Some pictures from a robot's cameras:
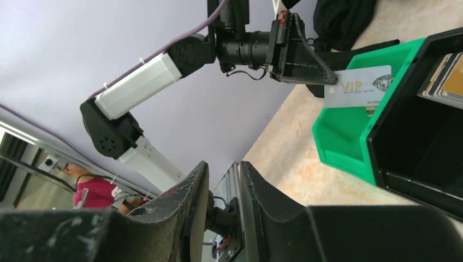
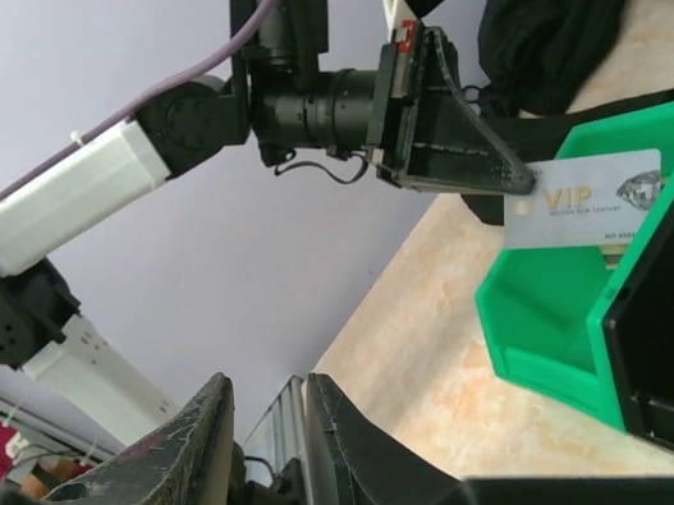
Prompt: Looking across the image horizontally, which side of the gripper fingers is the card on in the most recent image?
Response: Right.

